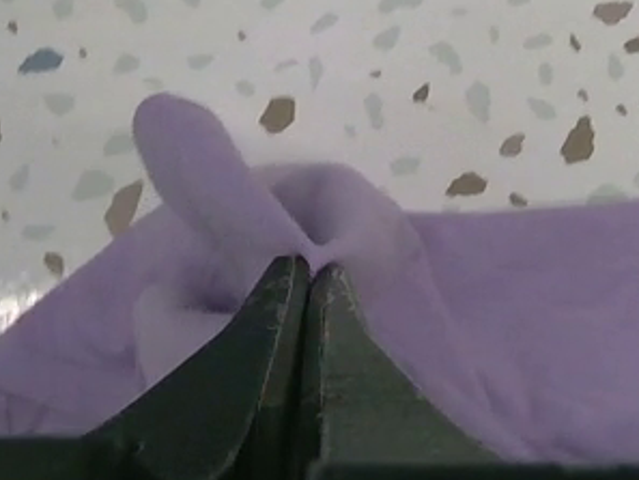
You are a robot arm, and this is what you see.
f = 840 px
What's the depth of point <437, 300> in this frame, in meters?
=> 0.349 m
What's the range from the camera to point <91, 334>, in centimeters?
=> 33.1 cm
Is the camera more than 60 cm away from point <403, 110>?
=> No
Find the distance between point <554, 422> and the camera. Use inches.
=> 13.7 in
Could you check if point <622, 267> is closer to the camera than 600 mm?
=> Yes
